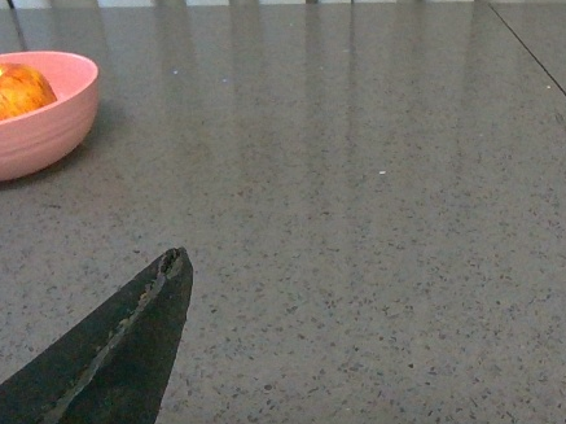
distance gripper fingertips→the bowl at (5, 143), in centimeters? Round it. 29cm in a straight line.
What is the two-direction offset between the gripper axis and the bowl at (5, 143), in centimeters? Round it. Go 21cm to the left and 8cm down.
